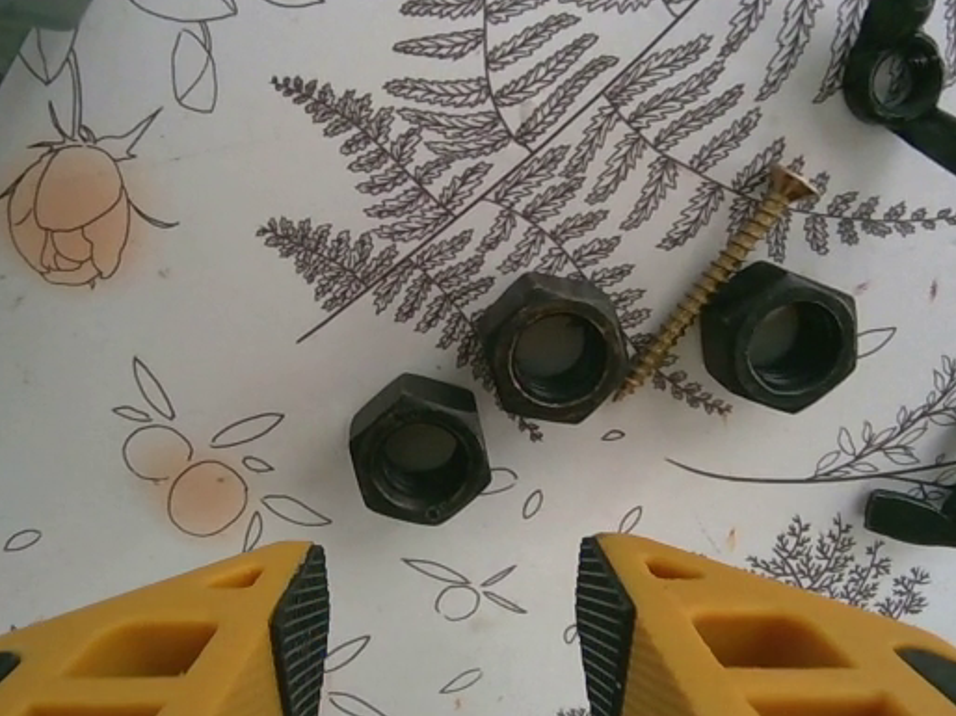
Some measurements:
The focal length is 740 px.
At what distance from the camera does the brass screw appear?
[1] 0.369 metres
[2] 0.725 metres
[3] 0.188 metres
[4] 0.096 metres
4
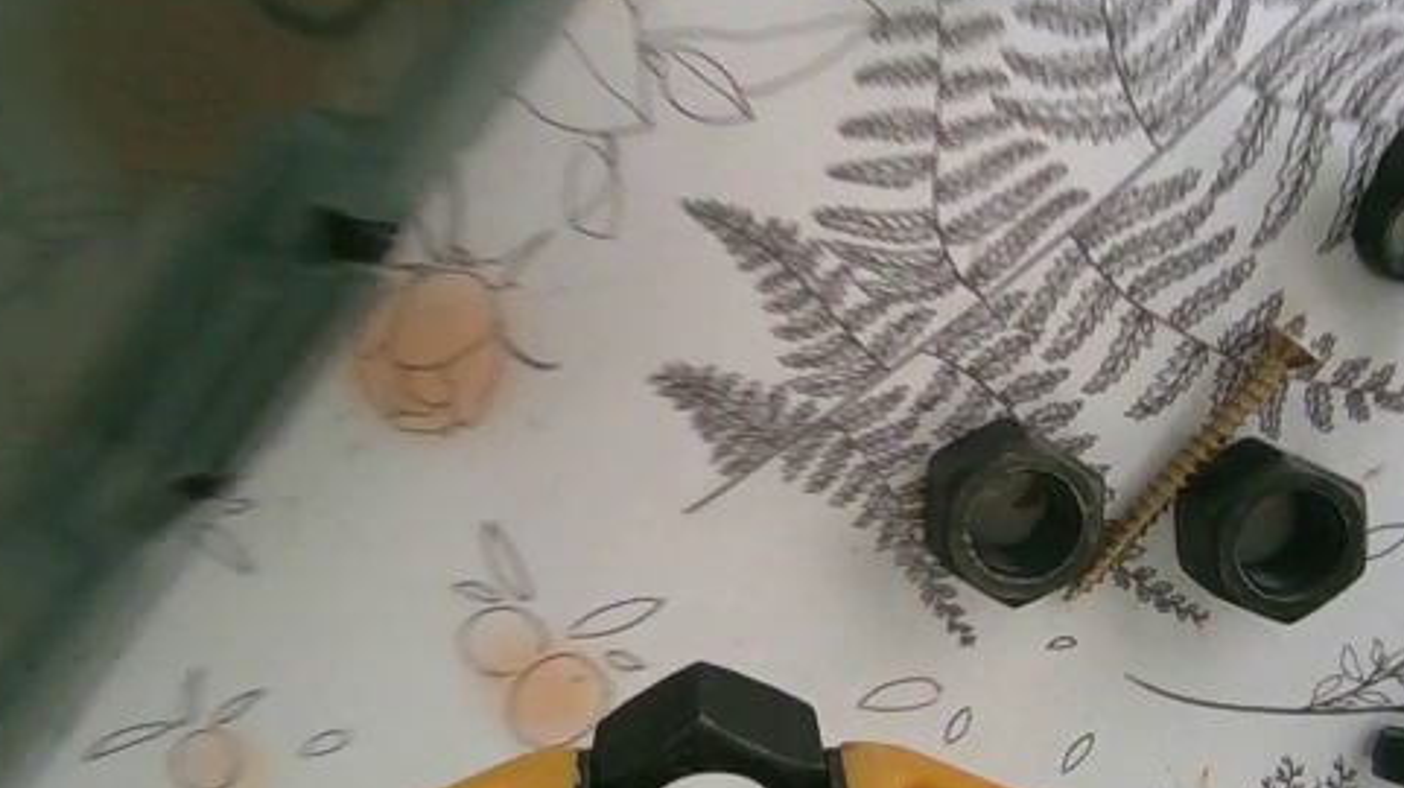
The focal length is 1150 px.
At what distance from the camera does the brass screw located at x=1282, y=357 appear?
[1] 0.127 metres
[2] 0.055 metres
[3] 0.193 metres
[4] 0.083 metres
1
